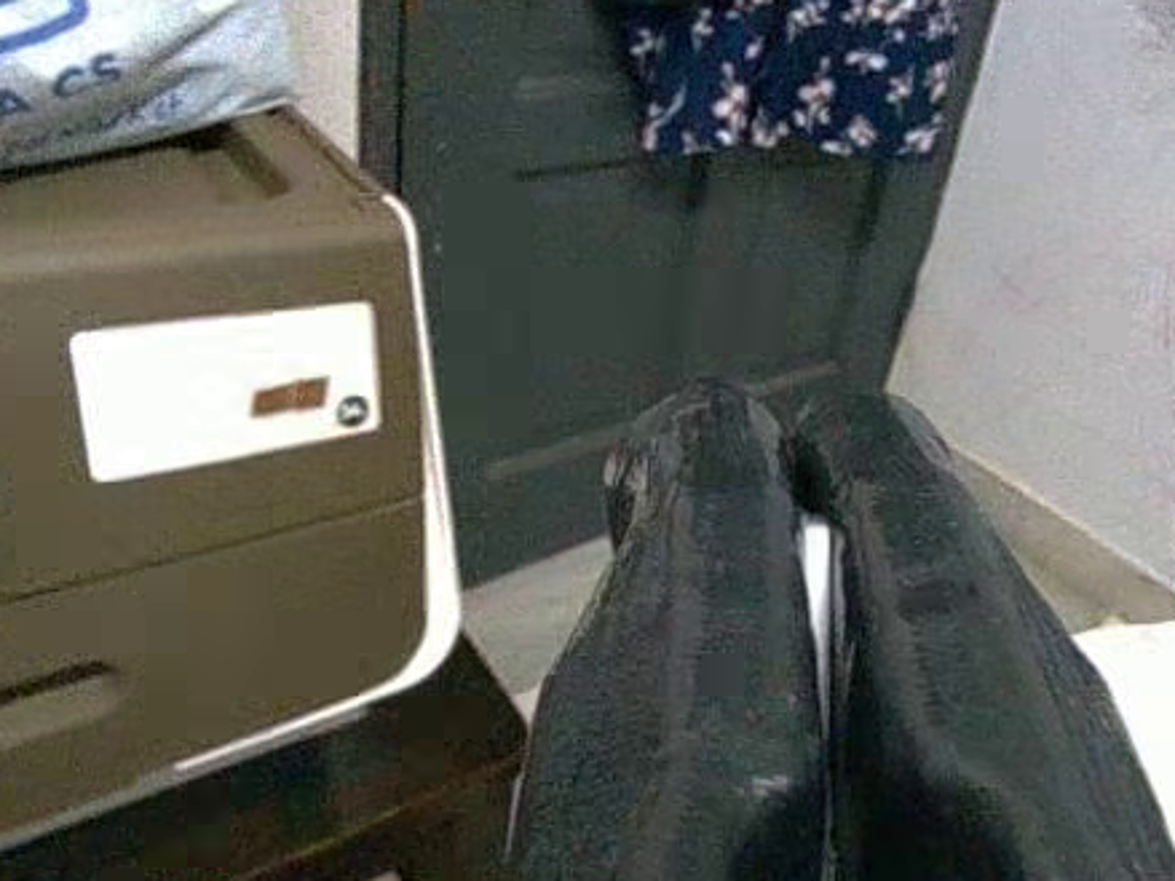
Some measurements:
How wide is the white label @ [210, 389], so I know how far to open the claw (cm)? 5.2 cm.
